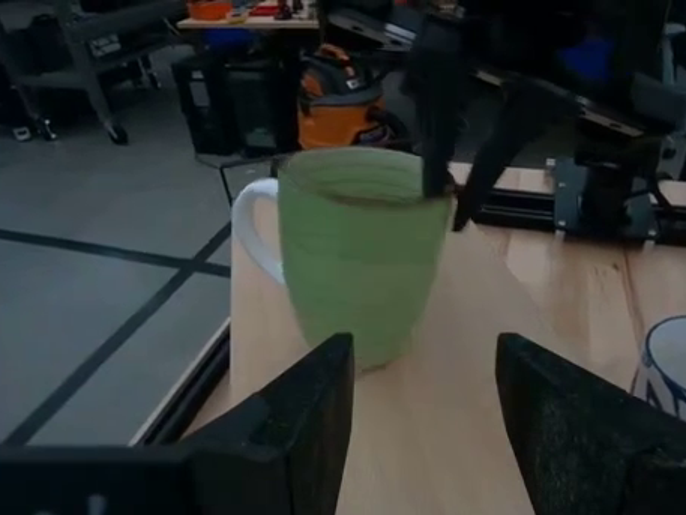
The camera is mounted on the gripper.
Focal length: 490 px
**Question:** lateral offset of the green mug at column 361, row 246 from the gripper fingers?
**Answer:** 0.9 inches left

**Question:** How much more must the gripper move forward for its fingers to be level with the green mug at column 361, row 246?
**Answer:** 4.1 inches

